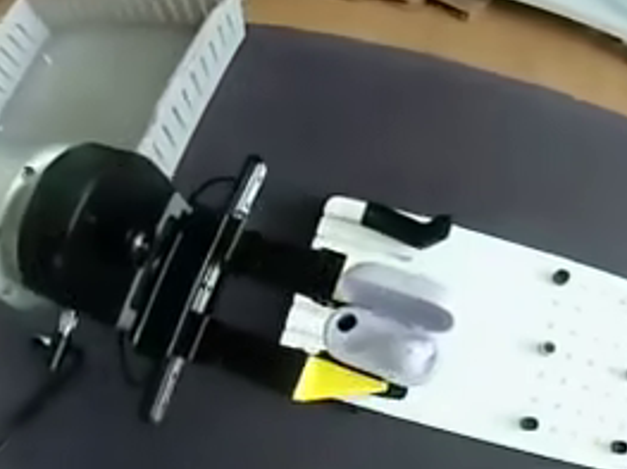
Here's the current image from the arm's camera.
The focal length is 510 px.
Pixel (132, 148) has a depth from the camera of 49.1 centimetres.
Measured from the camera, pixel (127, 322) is 21.6 centimetres away.
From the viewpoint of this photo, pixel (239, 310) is 40.2 centimetres away.
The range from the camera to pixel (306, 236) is 41.8 centimetres.
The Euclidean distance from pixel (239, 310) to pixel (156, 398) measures 18.4 centimetres.
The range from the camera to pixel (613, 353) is 33.9 centimetres.
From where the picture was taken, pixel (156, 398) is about 21.9 centimetres away.
